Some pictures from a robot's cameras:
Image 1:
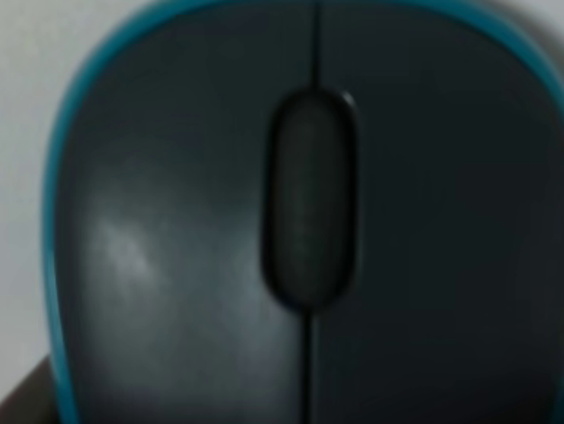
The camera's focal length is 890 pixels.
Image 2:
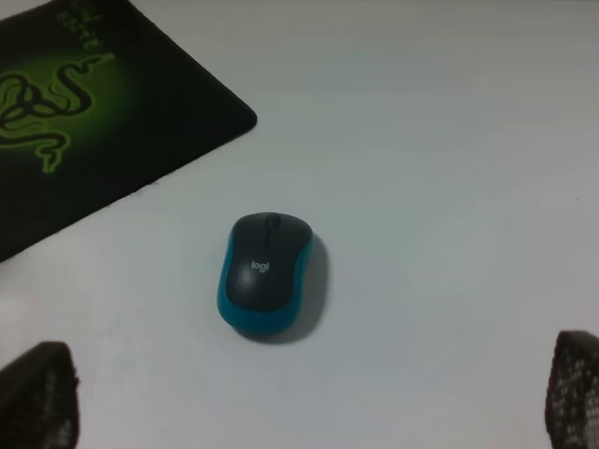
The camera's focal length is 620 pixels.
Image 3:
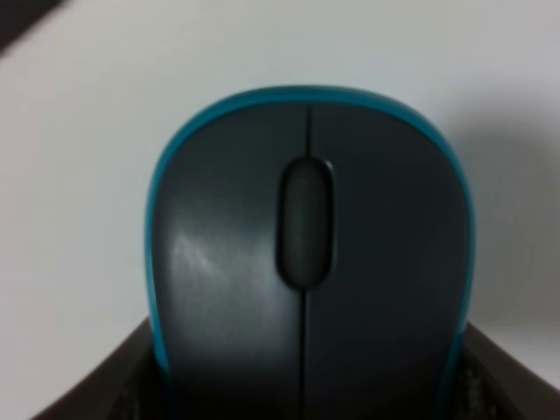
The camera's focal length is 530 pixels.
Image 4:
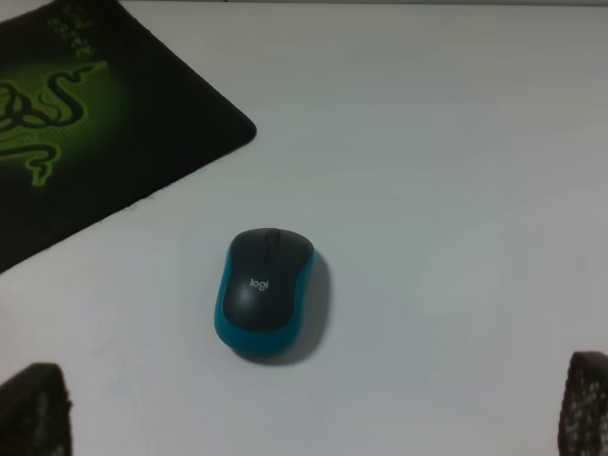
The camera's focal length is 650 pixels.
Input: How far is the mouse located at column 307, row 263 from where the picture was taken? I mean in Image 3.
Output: 8.6 cm.
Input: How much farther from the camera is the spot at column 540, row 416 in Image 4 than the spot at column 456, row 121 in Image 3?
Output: 19.3 cm.
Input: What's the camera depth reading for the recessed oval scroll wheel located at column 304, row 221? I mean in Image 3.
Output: 8.6 cm.
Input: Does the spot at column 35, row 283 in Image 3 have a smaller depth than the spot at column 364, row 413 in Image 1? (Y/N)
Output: N.
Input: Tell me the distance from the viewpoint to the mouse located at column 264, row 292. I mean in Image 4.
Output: 38.5 cm.
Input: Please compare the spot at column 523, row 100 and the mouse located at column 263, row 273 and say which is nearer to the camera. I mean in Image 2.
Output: The mouse located at column 263, row 273.
